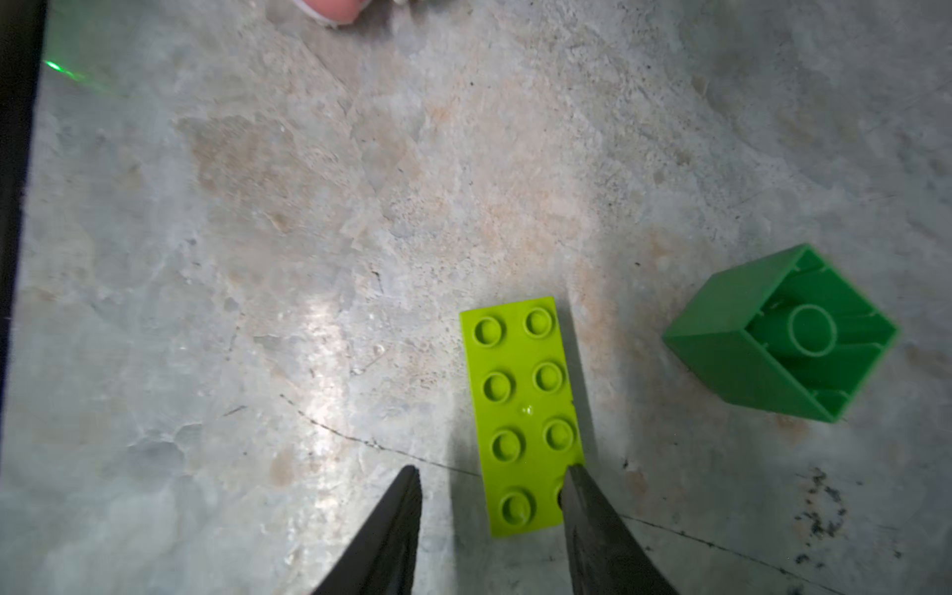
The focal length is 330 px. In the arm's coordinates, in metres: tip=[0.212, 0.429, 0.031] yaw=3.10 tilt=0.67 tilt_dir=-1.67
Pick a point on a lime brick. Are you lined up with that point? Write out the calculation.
Lime brick: at (523, 412)
Going straight down, the gripper lands at: (486, 478)
Offset right in the image ≈ 0.011 m
Offset up in the image ≈ 0.017 m
Image right, in the arm's axes = (cos(yaw), sin(yaw)) = (cos(3.10), sin(3.10)) = (-0.999, 0.042)
Image up, in the arm's axes = (-sin(yaw), cos(yaw)) = (-0.042, -0.999)
Move = offset right * image right + offset up * image up = 0.011 * (-0.999, 0.042) + 0.017 * (-0.042, -0.999) = (-0.012, -0.017) m
Target = tip + move = (0.212, 0.429) + (-0.012, -0.017) = (0.200, 0.412) m
Distance to move = sqrt((-0.012)^2 + (-0.017)^2) = 0.021 m
Lined up (within 0.02 m)? 0.021 >= 0.02, so no
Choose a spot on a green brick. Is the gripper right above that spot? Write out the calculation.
Green brick: at (773, 334)
Going straight down, the gripper lands at: (486, 478)
Offset right in the image ≈ 0.080 m
Offset up in the image ≈ 0.039 m
Image right, in the arm's axes = (cos(yaw), sin(yaw)) = (cos(3.10), sin(3.10)) = (-0.999, 0.042)
Image up, in the arm's axes = (-sin(yaw), cos(yaw)) = (-0.042, -0.999)
Move = offset right * image right + offset up * image up = 0.080 * (-0.999, 0.042) + 0.039 * (-0.042, -0.999) = (-0.082, -0.036) m
Target = tip + move = (0.212, 0.429) + (-0.082, -0.036) = (0.130, 0.393) m
Distance to move = sqrt((-0.082)^2 + (-0.036)^2) = 0.090 m
Lined up (within 0.02 m)? 0.090 >= 0.02, so no
